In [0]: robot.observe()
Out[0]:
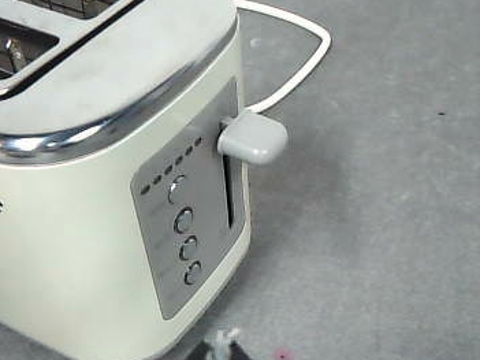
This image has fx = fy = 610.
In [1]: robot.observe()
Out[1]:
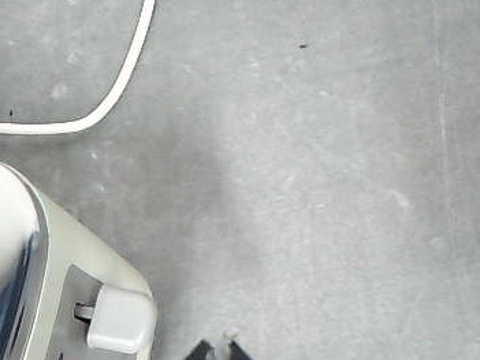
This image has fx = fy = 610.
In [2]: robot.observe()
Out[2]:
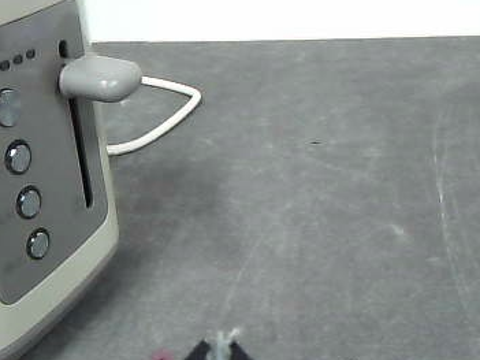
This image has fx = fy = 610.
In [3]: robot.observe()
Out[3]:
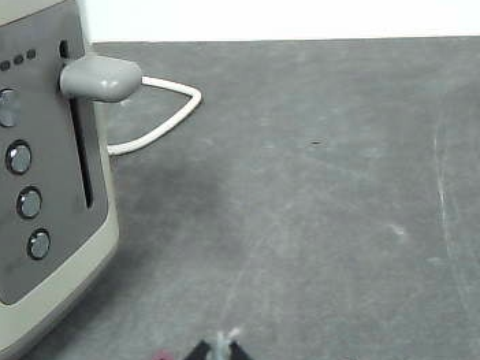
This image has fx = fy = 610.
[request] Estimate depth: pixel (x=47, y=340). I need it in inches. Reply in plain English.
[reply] About 11.9 inches from the camera.
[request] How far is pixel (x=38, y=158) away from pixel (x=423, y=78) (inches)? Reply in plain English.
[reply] It comes to 18.2 inches.
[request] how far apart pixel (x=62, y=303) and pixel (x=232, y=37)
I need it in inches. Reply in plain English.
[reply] The distance is about 21.0 inches.
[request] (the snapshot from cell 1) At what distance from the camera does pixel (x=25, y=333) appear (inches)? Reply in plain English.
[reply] Roughly 9.0 inches.
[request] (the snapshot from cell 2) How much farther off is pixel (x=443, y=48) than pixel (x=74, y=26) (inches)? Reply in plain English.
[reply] It's 17.3 inches farther away.
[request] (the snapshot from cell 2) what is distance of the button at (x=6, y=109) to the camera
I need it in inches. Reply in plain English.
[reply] About 9.4 inches from the camera.
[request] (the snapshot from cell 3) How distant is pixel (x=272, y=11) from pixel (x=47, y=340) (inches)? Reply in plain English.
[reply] It comes to 21.3 inches.
